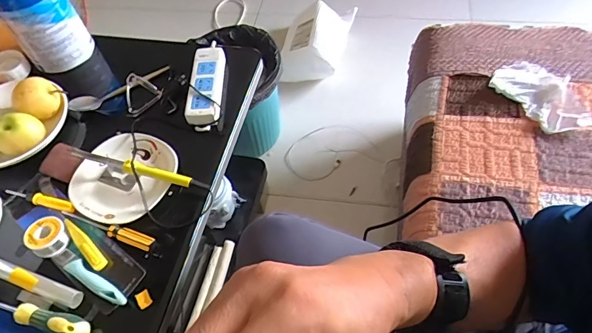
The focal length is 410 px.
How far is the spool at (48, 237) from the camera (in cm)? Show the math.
Endpoints: (22, 238), (69, 238)
True size ~ 7.0 cm
Size in pixels = 69 - 22 = 47 px
Distance from the camera = focal length * true size / size in pixels = 410 * 7.0 / 47 = 61.1 cm
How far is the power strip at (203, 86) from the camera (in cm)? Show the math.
Endpoints: (213, 41), (206, 131)
True size ~ 17.0 cm
Size in pixels = sqrt((213 - 206)**2 + (131 - 41)**2) = 90 px
Distance from the camera = focal length * true size / size in pixels = 410 * 17.0 / 90 = 77.4 cm
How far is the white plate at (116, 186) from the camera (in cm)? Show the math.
Endpoints: (68, 184), (170, 184)
True size ~ 16.8 cm
Size in pixels = 170 - 68 = 102 px
Distance from the camera = focal length * true size / size in pixels = 410 * 16.8 / 102 = 67.5 cm
